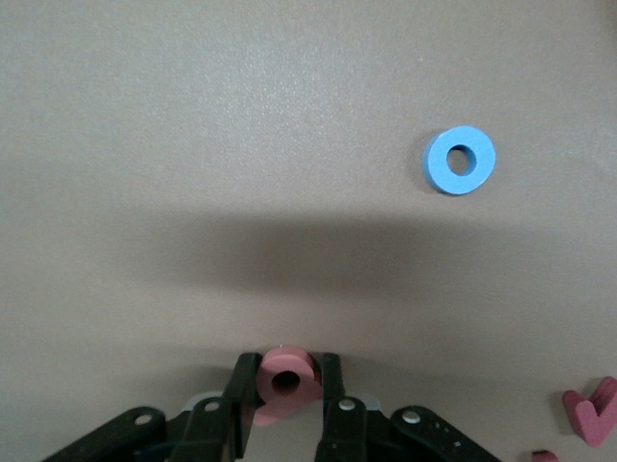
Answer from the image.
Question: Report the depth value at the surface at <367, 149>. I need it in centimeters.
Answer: About 14 cm

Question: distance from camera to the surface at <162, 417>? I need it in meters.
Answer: About 0.11 m

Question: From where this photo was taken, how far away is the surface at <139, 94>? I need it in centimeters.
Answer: About 14 cm

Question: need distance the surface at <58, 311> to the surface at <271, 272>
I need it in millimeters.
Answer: About 89 mm

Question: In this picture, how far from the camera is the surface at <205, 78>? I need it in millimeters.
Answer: About 139 mm

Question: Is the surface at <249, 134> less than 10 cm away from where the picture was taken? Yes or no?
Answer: No

